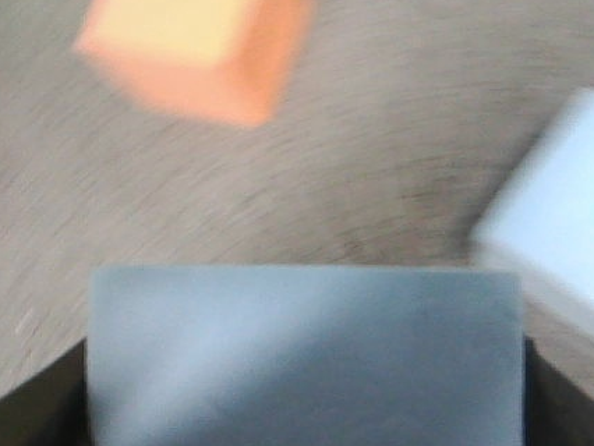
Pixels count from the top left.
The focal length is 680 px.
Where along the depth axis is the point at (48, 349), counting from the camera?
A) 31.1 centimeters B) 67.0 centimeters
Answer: A
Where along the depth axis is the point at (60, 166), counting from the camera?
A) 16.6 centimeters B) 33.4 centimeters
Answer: B
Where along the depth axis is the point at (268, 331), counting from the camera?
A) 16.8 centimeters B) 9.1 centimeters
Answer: B
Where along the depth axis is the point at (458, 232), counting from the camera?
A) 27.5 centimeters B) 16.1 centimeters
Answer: A
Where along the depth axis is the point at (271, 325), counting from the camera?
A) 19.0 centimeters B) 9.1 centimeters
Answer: B
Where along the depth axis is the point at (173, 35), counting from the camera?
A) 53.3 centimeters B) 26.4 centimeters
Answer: B
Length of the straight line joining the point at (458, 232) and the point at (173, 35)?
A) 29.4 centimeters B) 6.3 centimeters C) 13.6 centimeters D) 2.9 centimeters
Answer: C
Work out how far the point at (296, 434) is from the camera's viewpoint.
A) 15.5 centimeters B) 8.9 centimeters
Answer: B
